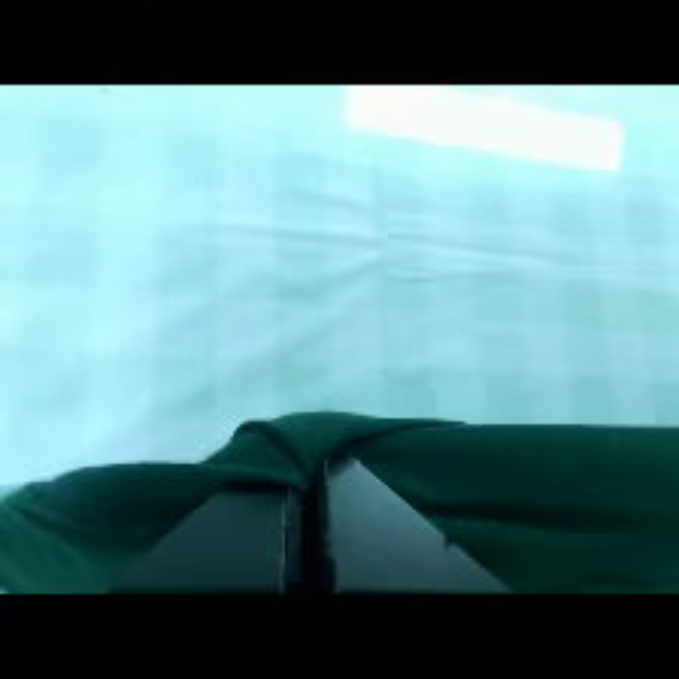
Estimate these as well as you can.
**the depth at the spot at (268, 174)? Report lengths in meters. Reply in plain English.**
Approximately 0.497 m.

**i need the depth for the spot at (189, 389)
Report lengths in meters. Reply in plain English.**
Depth: 0.441 m.

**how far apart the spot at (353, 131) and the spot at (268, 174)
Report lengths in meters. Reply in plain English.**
That's roughly 0.075 m.

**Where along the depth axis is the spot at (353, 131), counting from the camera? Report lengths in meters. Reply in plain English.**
0.524 m from the camera.

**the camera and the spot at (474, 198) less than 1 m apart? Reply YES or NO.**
YES.

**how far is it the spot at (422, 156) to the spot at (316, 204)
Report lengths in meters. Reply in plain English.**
Just about 0.097 m.

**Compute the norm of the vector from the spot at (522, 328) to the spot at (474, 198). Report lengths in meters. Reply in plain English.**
Estimated: 0.105 m.

